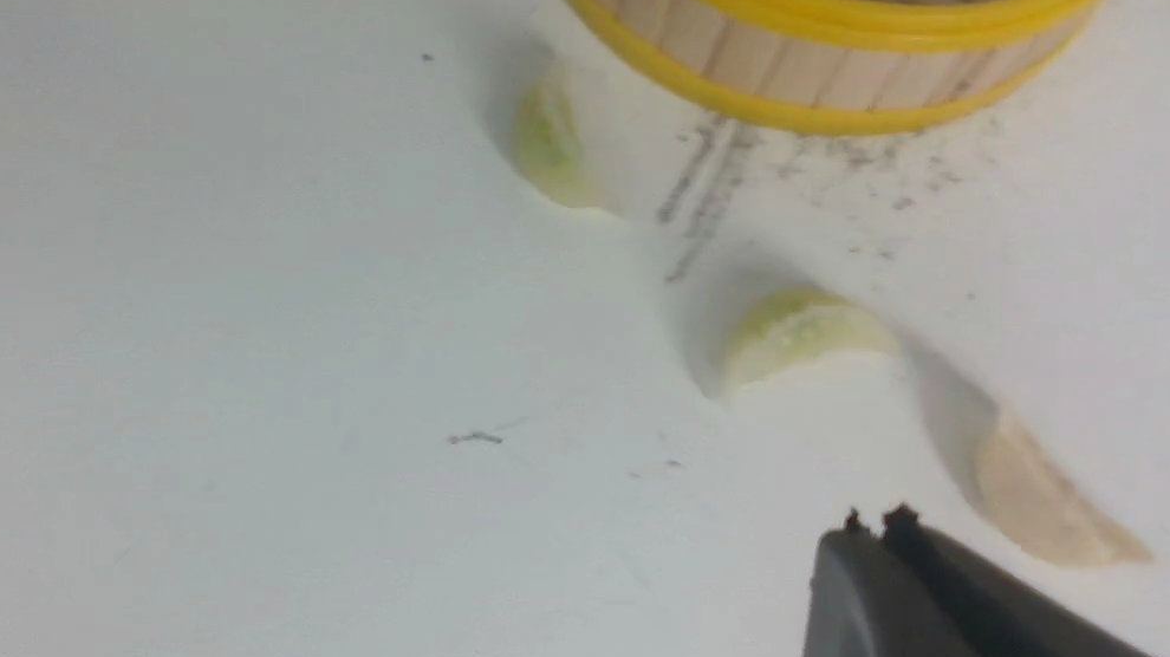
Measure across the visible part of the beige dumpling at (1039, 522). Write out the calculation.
Physical size ≈ 2.6 cm
Opposite edges: (1018, 544), (1074, 487)
Size in the image = √((1074 − 1018)² + (544 − 487)²) = 80 px
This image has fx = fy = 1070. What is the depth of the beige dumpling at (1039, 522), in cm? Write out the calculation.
Distance = focal length × physical size ÷ size in the image = 1070 × 2.6 ÷ 80 = 34.8 cm
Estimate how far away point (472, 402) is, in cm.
35.1
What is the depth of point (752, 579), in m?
0.335
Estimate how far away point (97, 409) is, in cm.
35.0
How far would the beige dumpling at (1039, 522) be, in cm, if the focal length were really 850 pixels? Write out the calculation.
Distance = focal length × physical size ÷ size in the image = 850 × 2.6 ÷ 80 = 27.6 cm
